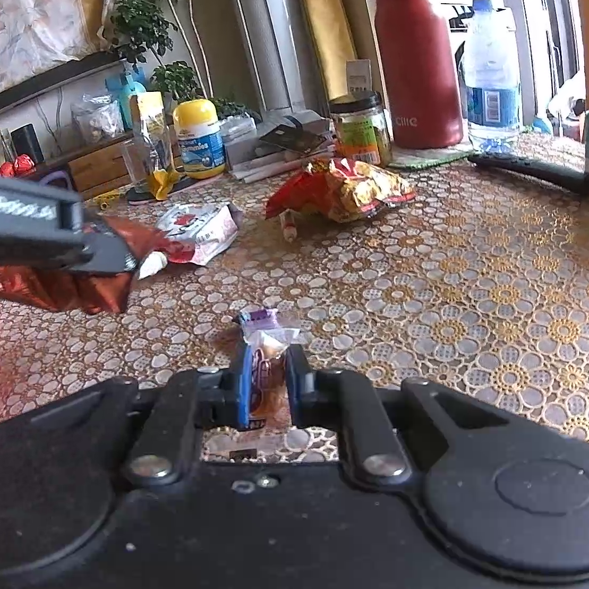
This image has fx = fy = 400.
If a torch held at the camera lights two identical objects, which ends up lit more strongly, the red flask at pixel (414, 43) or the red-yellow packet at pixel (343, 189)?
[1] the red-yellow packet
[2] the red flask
1
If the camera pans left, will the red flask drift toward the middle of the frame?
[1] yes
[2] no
2
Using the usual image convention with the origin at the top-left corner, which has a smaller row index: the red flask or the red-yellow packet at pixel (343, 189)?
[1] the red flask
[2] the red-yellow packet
1
